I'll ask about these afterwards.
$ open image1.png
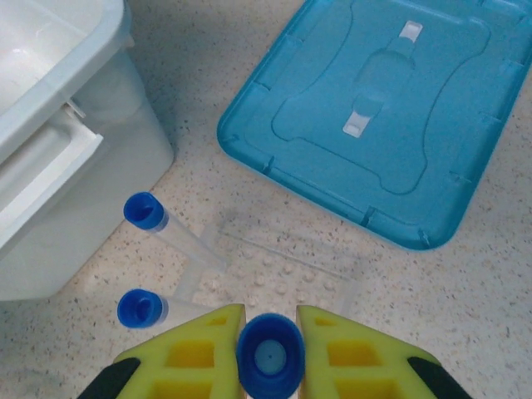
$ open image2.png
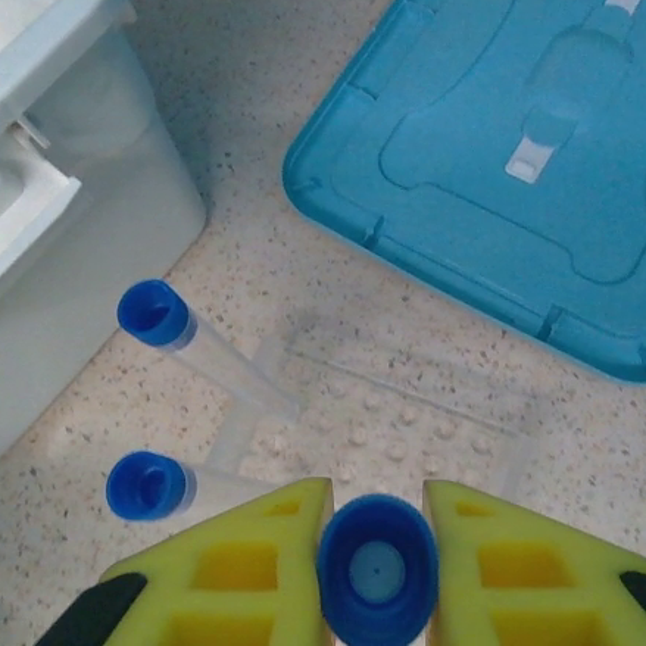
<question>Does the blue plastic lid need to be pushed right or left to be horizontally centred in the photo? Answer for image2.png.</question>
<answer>right</answer>
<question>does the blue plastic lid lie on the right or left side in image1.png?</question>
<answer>left</answer>
